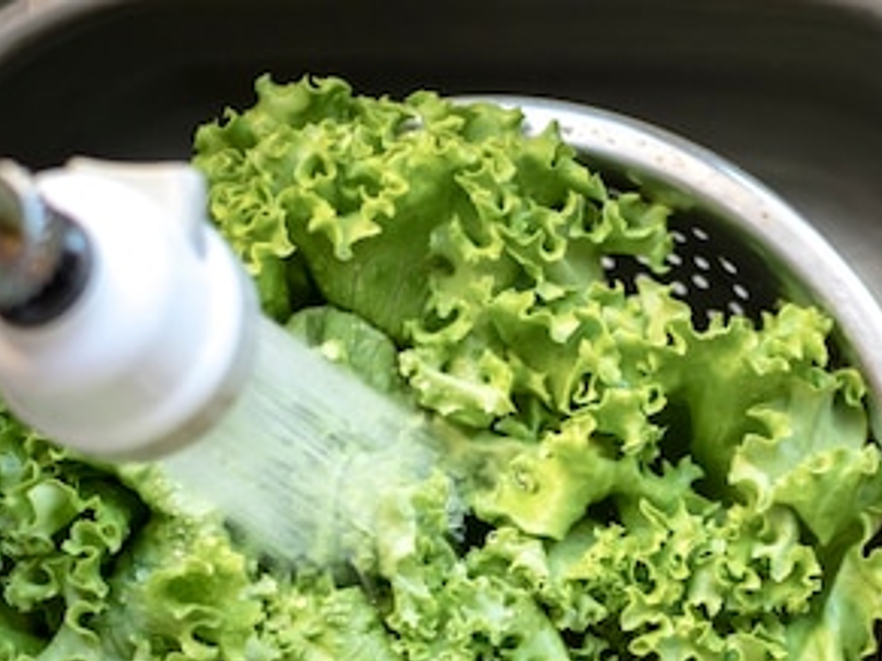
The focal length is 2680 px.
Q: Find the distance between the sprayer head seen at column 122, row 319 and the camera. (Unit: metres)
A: 0.508
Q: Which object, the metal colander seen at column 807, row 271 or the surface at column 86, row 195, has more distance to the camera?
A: metal colander seen at column 807, row 271
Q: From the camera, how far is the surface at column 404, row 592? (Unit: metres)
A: 0.662
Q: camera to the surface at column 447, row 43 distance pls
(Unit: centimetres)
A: 82.2
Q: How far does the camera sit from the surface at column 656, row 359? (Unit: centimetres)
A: 69.1
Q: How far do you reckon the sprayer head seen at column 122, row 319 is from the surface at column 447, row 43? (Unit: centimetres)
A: 33.8
